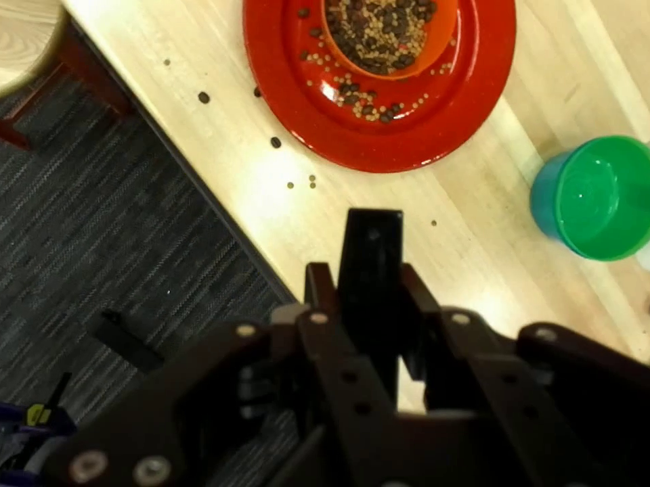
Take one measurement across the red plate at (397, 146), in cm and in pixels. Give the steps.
True size ≈ 23.8 cm
Edges: (258, 86), (504, 86)
Size in pixels = 504 - 258 = 246 px
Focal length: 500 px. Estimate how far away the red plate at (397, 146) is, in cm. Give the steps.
Distance from the camera = focal length · true size / size in pixels = 500 · 23.8 / 246 = 48.4 cm
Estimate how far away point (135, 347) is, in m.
1.416
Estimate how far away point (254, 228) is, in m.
0.468
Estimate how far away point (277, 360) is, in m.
0.118
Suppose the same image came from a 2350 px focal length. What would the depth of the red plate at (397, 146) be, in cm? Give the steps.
Distance from the camera = focal length · true size / size in pixels = 2350 · 23.8 / 246 = 227.4 cm
